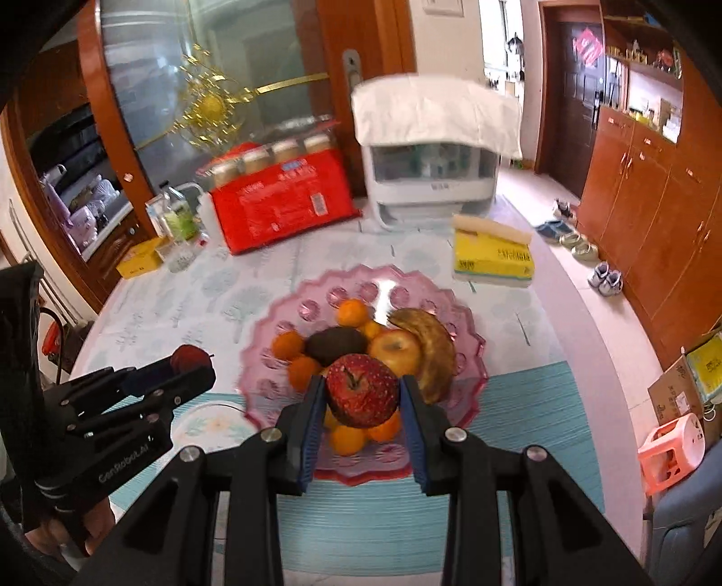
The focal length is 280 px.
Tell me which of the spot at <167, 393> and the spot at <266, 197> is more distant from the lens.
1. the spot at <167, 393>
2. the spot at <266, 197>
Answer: 2
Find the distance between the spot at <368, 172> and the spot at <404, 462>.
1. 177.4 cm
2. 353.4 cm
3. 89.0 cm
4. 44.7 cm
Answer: 4
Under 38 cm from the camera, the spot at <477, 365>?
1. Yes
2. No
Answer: 1
